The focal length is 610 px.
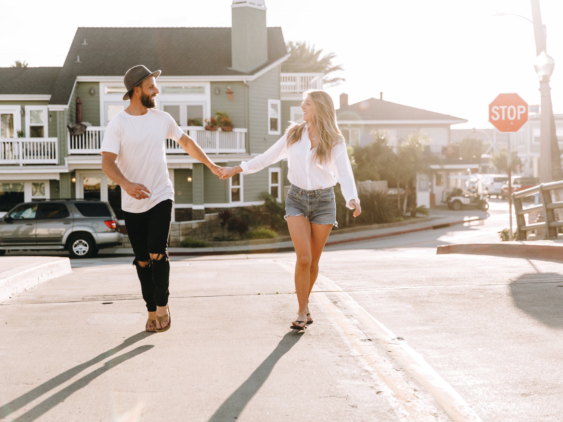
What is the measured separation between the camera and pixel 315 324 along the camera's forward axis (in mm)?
5067

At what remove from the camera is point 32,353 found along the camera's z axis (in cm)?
425

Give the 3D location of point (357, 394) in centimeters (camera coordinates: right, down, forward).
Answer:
(43, 102, 338)

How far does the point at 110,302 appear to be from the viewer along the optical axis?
6.12 metres

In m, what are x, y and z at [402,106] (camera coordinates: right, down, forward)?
(10.09, -8.75, 50.54)

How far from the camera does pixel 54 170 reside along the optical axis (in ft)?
86.4

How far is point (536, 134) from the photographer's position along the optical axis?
7438cm

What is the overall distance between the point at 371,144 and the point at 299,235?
3234 cm

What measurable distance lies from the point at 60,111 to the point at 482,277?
23135 mm

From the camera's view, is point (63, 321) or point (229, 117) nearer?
point (63, 321)

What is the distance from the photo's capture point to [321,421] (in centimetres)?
301

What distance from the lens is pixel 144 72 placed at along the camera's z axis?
4916mm

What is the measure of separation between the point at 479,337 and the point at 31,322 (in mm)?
3697

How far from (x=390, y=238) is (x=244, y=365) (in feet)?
76.5

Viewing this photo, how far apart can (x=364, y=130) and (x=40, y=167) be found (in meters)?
27.9

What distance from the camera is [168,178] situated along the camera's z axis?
196 inches

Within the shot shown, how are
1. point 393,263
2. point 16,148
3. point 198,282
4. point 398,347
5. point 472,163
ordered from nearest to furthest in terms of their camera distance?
point 398,347
point 198,282
point 393,263
point 16,148
point 472,163

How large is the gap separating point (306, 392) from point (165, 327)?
5.79 feet

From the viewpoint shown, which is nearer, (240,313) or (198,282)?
(240,313)

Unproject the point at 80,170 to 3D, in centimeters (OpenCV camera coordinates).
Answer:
(-905, -183, 2744)

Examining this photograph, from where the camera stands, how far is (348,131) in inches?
1588

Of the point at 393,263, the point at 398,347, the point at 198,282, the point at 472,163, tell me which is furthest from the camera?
the point at 472,163

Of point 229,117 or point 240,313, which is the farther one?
point 229,117
